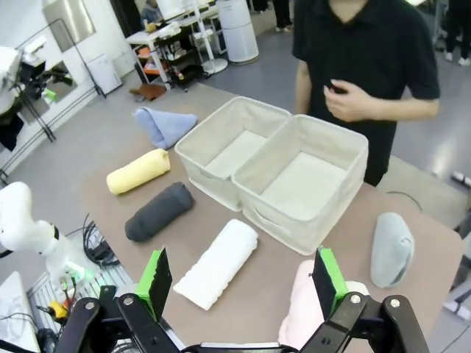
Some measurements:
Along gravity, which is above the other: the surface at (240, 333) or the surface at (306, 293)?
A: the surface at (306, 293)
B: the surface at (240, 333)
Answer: A: the surface at (306, 293)
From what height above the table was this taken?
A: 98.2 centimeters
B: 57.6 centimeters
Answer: B: 57.6 centimeters
